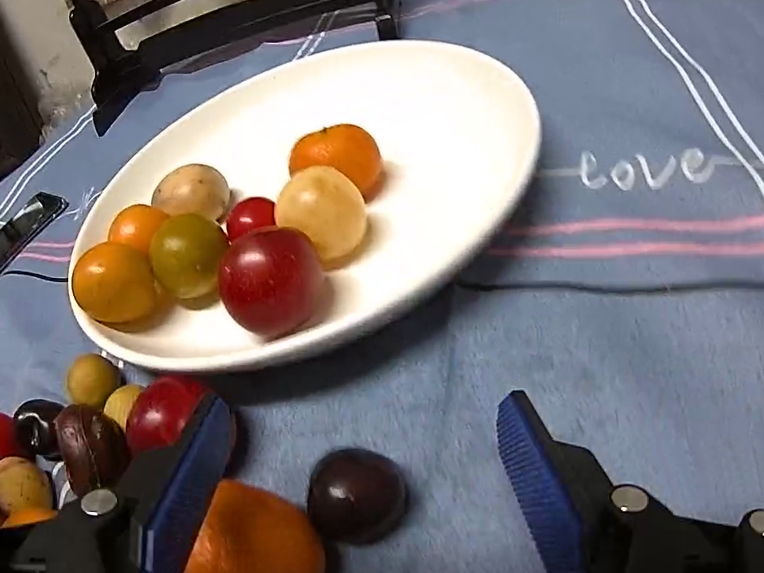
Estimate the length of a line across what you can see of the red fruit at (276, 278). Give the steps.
Physical size: about 3.9 cm
Opposite edges: (224, 305), (319, 257)
Size in pixels = sqrt((319 - 224)^2 + (305 - 257)^2) = 106 px
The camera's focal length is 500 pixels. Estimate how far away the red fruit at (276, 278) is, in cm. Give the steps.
Depth = focal length * physical size / size in pixels = 500 * 3.9 / 106 = 18.4 cm
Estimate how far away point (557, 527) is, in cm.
7.6
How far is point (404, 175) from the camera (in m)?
0.246
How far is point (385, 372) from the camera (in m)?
0.174
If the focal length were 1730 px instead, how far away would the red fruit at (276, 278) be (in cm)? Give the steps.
Depth = focal length * physical size / size in pixels = 1730 * 3.9 / 106 = 63.7 cm
